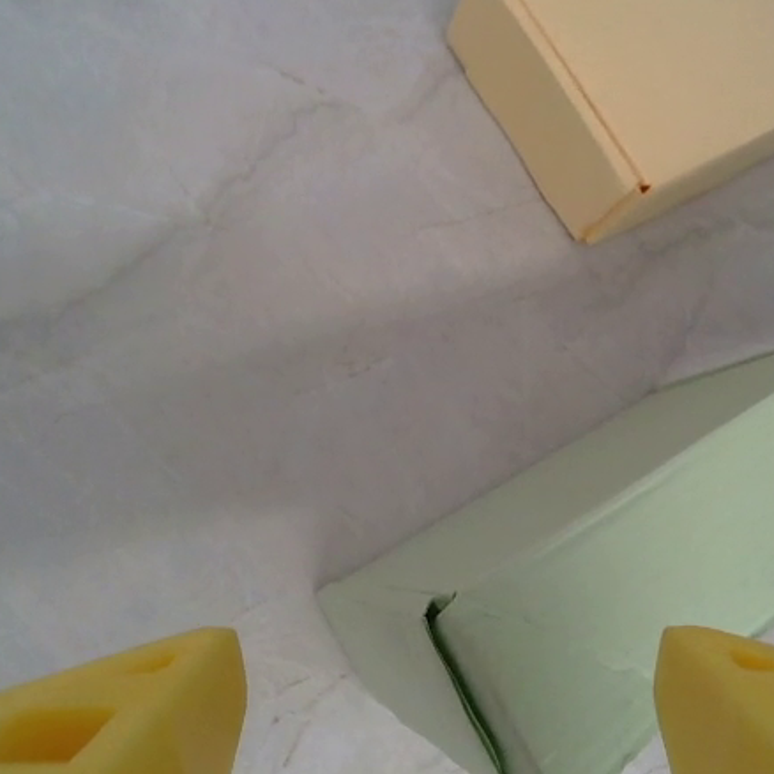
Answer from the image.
Operator: Report the distance the tan box at (667, 82) lies ahead of the fingertips along the gripper's heading.
Robot: ~8 in
Operator: Which way is the paper box at (667, 559) from the gripper, left or right?
Robot: right
Operator: How far left or right of the fingertips is the tan box at (667, 82)?
Robot: right 3 in
